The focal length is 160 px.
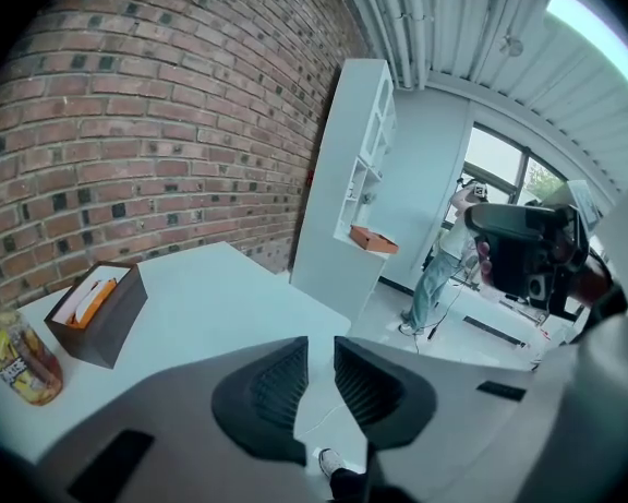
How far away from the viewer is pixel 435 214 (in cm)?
171.2

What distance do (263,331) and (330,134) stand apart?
1.063 meters

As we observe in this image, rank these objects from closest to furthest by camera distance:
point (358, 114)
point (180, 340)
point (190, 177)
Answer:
point (180, 340) < point (190, 177) < point (358, 114)

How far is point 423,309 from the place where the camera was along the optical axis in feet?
4.232

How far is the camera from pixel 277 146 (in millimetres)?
748

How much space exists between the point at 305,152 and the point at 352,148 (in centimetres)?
28.8

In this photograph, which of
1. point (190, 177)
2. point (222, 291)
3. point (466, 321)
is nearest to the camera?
point (222, 291)

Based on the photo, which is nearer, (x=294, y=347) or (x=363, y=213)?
(x=294, y=347)

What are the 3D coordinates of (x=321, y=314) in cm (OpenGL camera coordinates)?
(1.8, -16.6, -41.1)

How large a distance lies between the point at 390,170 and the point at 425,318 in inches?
68.68

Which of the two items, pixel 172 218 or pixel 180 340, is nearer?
pixel 180 340

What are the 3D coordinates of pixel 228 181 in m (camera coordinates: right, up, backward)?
(-0.355, 0.289, -0.618)

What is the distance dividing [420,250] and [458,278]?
0.767 metres

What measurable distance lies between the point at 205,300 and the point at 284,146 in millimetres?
799

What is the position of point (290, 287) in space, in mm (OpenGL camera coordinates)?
(-72, -109, -489)

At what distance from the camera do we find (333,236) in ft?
3.413

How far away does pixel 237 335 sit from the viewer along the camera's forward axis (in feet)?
0.983

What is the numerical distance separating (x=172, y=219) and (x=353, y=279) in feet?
3.246

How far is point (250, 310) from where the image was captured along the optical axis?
1.222 feet

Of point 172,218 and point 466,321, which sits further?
point 466,321

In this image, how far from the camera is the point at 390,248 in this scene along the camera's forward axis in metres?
0.990

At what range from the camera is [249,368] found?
65 millimetres

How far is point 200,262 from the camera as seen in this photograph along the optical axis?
0.491m
